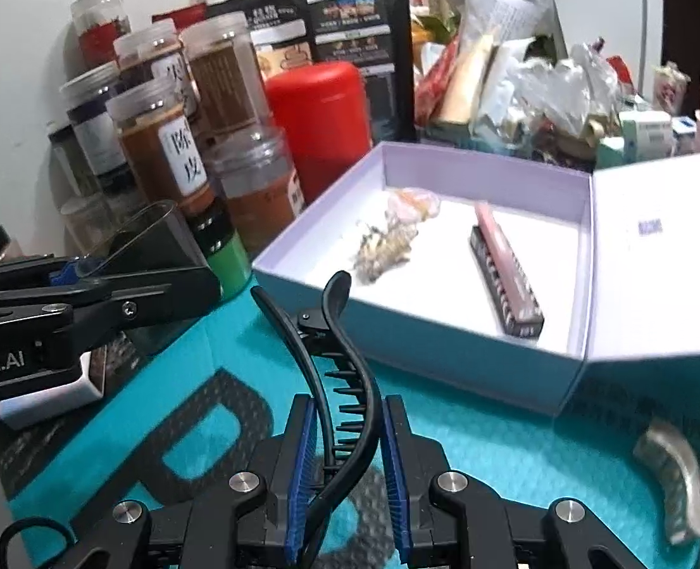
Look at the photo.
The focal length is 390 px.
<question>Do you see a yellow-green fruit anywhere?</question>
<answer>No.</answer>
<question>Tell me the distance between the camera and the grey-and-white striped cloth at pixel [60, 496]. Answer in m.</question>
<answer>Grey-and-white striped cloth not visible.</answer>
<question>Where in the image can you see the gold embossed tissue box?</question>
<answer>Not in frame.</answer>
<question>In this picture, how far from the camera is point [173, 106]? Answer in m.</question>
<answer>0.256 meters.</answer>
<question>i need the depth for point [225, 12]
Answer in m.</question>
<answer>0.370 meters.</answer>
